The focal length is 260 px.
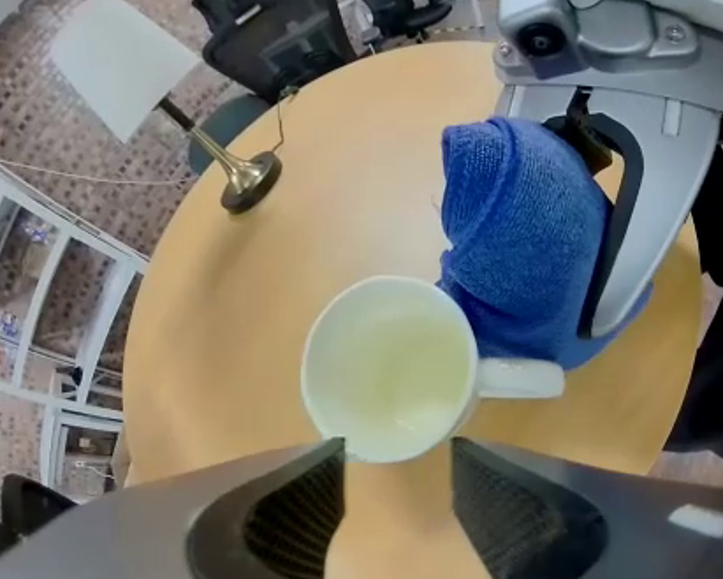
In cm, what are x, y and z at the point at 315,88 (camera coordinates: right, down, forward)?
(-12.4, -49.9, 58.6)

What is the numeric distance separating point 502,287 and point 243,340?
29.1 cm

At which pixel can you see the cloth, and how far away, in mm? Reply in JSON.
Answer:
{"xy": [523, 231], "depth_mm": 75}

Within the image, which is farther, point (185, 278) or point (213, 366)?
point (185, 278)

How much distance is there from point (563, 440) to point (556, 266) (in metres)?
0.124

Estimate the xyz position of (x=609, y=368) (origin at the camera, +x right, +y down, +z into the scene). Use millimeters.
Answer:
(158, 48, 122)

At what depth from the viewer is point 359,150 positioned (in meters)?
0.353

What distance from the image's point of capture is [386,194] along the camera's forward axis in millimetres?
287

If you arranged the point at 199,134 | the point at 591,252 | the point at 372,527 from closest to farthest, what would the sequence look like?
the point at 591,252 < the point at 372,527 < the point at 199,134

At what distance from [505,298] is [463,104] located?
1.114 ft

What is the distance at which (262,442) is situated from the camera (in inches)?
9.00

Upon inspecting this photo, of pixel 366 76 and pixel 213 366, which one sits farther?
pixel 366 76

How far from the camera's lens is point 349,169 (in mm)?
342

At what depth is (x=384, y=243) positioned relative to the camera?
257 mm

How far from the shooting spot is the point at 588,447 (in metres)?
0.109

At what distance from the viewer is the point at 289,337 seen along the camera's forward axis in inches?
10.46

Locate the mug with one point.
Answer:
(389,368)

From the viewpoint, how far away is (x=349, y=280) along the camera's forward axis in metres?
0.258

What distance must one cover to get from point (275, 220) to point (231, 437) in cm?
28.2
